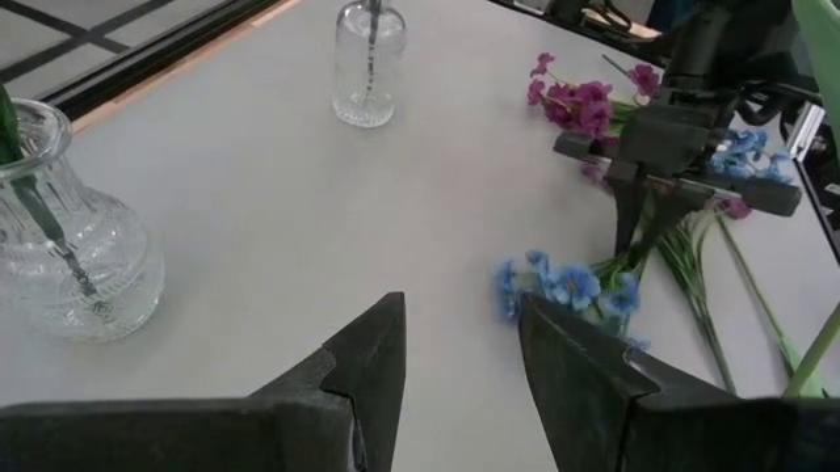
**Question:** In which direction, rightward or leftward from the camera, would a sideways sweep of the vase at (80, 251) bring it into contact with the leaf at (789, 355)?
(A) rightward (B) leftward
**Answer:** (A) rightward

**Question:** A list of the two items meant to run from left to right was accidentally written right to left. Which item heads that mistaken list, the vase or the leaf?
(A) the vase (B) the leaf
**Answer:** (B) the leaf

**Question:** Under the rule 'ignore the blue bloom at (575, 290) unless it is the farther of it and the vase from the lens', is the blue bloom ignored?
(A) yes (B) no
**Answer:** (B) no

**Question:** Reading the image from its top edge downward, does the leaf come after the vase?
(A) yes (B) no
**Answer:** (A) yes

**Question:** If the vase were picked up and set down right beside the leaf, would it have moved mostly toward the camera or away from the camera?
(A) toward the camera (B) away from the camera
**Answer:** (B) away from the camera

